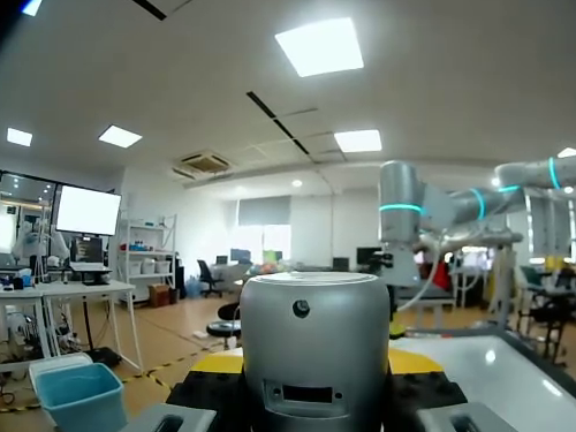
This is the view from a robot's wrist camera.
1. What is the Euclidean distance between pixel (411, 82) and pixel (358, 188)?
(A) 3.08 m (B) 1.47 m
A
2. distance camera pixel (164, 342)
(A) 7.86 m (B) 2.17 m (C) 4.13 m
B
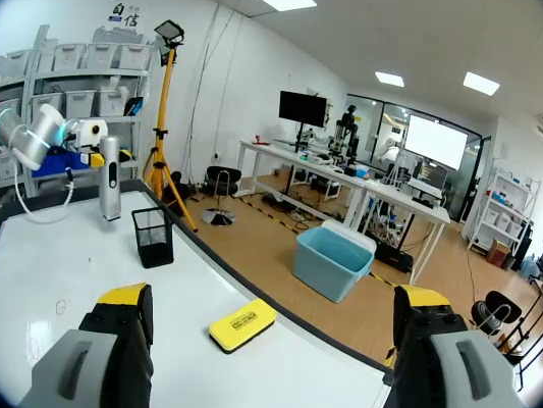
3. What is the Euclidean distance between pixel (174, 302) and pixel (386, 112)?
(A) 5.99 m (B) 17.88 m (C) 10.35 m (D) 3.46 m
A
4. distance camera pixel (386, 112)
(A) 7.50 m (B) 4.70 m (C) 2.94 m (D) 1.84 m
B
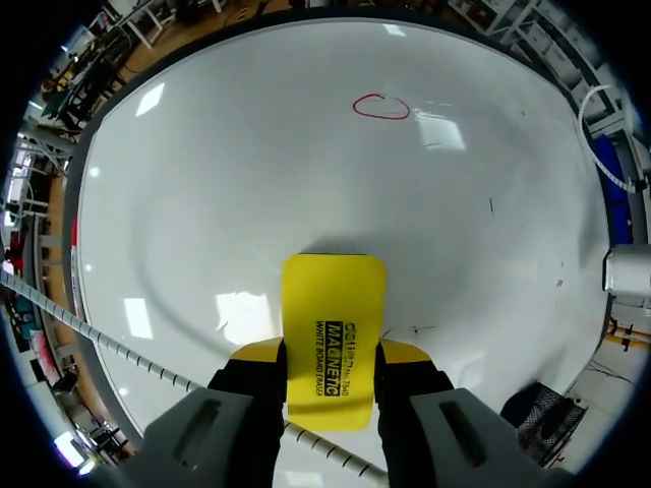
5. What is the Euclidean distance between pixel (283, 290) and pixel (489, 273)?
(A) 0.14 m (B) 0.24 m
A
6. distance camera pixel (359, 389)
(A) 0.05 m (B) 0.09 m (C) 0.03 m
B
